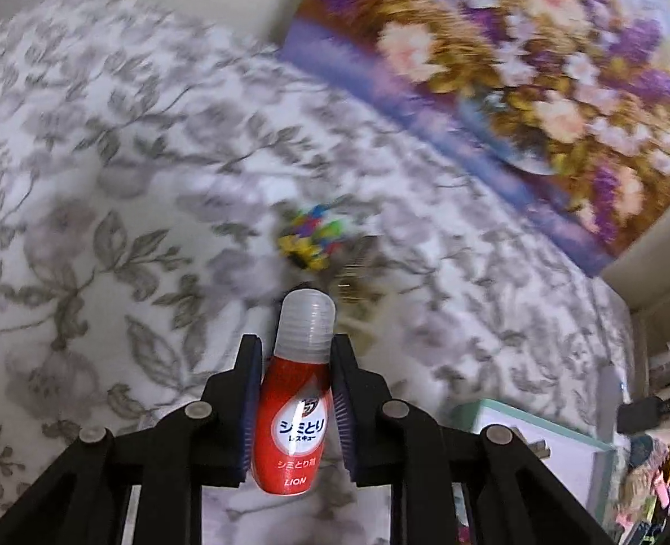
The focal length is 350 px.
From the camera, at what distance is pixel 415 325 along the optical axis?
0.934ft

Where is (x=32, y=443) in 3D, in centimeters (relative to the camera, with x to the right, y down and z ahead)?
(-18.3, 11.3, 13.5)

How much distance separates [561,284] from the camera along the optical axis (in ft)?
1.349

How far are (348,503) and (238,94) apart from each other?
0.394 meters

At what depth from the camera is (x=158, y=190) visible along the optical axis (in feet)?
0.779

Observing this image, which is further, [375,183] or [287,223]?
[375,183]

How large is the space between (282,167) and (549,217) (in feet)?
1.228

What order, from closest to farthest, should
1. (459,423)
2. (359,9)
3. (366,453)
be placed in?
(366,453) → (459,423) → (359,9)

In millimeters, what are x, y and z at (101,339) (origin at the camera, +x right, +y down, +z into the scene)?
(-150, 46, 186)

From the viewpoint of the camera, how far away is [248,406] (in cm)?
8.5

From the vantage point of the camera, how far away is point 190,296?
0.735 feet

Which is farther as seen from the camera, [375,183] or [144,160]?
[375,183]

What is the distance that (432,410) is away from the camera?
0.844 ft

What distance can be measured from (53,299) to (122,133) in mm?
168

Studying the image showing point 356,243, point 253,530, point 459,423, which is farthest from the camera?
point 356,243

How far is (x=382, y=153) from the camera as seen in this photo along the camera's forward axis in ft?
1.208

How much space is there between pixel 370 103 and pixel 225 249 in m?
0.282

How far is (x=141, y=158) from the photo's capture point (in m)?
0.253

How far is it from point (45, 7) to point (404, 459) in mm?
730

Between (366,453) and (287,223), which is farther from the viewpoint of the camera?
(287,223)

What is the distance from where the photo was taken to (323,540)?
184 mm

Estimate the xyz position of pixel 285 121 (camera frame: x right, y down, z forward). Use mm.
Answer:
(-49, -159, 337)

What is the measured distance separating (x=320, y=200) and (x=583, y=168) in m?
0.359
